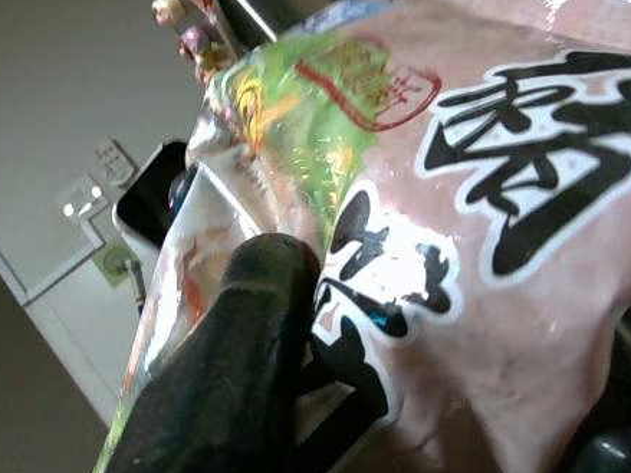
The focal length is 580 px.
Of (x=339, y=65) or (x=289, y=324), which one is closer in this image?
(x=289, y=324)

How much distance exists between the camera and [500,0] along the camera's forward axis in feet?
0.337

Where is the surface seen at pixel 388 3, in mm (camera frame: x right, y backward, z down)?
(16, -125, -51)

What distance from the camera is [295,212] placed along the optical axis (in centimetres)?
10.8

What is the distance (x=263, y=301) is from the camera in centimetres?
7.1

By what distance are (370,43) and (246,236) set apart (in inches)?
1.84

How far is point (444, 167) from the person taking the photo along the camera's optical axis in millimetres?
68

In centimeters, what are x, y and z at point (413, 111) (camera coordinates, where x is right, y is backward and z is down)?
(1.4, -8.2, -1.8)

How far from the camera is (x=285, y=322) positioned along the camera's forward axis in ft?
0.226

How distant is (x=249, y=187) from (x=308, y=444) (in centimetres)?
7.0

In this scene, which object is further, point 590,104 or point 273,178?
point 273,178

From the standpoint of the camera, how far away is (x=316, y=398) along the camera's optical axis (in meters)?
0.066

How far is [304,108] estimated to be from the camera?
113 millimetres

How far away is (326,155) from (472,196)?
41 mm

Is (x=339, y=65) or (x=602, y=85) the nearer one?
(x=602, y=85)

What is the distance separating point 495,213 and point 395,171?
0.017 meters

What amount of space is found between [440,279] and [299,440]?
0.080 ft

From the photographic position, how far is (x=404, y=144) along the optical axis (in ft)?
0.250

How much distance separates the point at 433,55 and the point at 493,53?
12 millimetres

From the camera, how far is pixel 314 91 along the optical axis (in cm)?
11.3

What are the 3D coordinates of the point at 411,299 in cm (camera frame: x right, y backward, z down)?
(1.0, -6.1, 0.7)
